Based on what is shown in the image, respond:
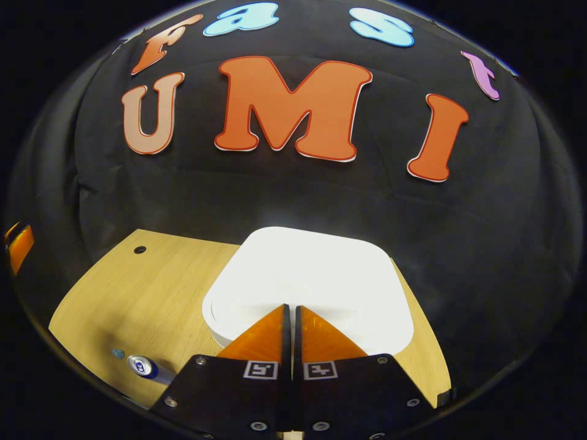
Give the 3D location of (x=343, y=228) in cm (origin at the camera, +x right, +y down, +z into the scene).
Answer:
(12.7, 2.5, 48.4)

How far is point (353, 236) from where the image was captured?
49.8cm

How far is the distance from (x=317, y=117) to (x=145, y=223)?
2.194 feet

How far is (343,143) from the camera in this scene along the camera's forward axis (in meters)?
0.368

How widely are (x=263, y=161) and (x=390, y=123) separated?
29.4cm

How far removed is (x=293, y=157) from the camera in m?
0.403

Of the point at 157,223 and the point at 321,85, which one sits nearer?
the point at 321,85

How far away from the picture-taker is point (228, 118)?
35.6 cm

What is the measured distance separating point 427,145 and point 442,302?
2.003ft

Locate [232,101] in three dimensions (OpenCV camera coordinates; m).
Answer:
(-0.129, -0.290, 0.333)

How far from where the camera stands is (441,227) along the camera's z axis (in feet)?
1.431

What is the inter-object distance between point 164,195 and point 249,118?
0.350 metres

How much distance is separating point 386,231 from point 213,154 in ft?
1.596

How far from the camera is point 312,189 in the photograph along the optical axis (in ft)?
1.439

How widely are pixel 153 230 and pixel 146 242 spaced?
6.0 cm

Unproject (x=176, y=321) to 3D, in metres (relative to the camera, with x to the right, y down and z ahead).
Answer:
(-0.274, 0.267, 0.337)

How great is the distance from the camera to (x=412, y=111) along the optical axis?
30.0 centimetres

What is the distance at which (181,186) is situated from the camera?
1.509 ft

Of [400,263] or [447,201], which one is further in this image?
[400,263]

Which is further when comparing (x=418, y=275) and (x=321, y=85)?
(x=418, y=275)

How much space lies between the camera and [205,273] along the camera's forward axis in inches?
19.31
